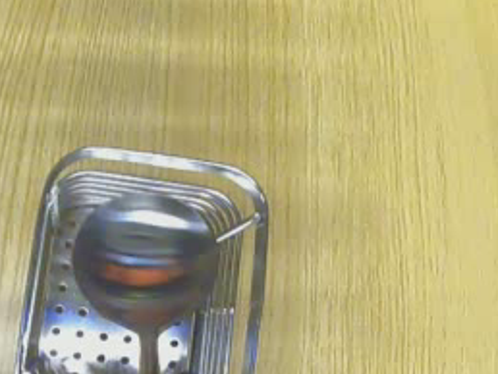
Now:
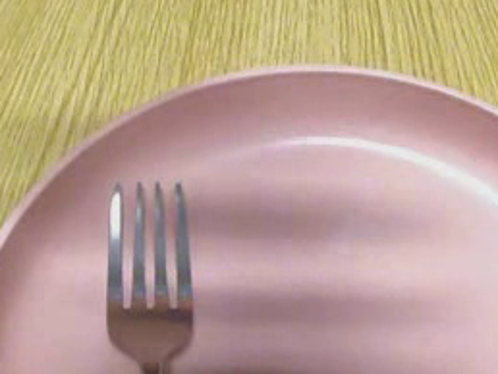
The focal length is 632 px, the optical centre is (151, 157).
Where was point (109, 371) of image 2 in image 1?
out of view
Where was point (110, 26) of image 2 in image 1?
out of view
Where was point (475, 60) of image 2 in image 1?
out of view
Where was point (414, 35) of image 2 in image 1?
out of view
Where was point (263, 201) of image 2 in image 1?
out of view
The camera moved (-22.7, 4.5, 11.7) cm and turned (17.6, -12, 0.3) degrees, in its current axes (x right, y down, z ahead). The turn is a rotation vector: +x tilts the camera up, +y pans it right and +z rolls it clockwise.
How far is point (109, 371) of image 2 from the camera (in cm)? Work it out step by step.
In image 1: out of view, so can't triangulate
Estimated depth ≈ 16.1 cm
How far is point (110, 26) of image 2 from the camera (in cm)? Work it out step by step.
In image 1: out of view, so can't triangulate
Estimated depth ≈ 26.4 cm
